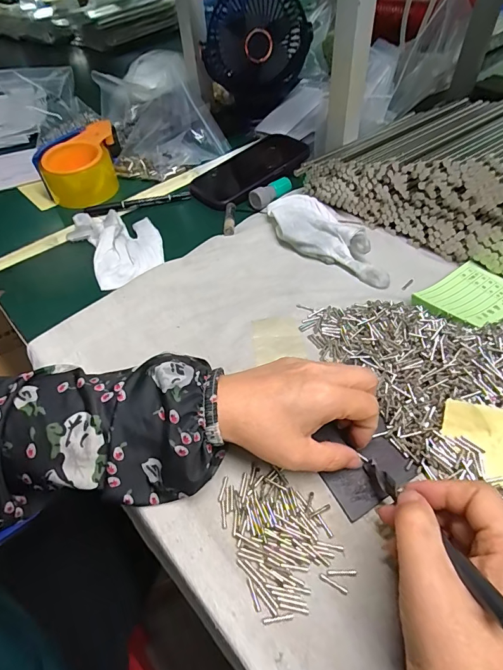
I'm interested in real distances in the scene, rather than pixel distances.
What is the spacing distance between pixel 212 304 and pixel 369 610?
0.28m

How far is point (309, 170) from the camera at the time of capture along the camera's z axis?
46.9 centimetres

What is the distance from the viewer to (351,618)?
0.22 metres

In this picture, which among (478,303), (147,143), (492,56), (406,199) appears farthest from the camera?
(492,56)

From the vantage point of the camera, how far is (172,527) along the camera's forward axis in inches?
10.11

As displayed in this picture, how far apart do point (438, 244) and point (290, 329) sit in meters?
0.20

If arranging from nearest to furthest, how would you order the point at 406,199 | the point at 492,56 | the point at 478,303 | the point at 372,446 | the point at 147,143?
the point at 372,446 → the point at 478,303 → the point at 406,199 → the point at 147,143 → the point at 492,56

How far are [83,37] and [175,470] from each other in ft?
4.45

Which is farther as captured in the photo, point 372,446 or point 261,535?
point 372,446

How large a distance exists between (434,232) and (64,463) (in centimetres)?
40.6

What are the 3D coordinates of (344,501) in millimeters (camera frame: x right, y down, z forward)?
(63, 113, 262)

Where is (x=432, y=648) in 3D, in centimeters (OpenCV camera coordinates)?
(7.7, 13.4, 16.5)

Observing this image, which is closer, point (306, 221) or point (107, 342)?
point (107, 342)

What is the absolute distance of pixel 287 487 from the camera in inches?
10.67

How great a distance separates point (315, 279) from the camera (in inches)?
16.06

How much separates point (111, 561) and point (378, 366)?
0.41 meters

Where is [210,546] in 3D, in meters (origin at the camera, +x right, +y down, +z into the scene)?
(-0.026, 0.136, 0.248)

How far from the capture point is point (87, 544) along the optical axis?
0.48 metres

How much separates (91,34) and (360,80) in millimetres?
1014

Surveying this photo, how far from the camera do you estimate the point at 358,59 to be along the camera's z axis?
437 millimetres

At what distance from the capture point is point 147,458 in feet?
0.84

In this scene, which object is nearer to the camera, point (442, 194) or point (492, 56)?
point (442, 194)

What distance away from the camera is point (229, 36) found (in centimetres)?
57.0
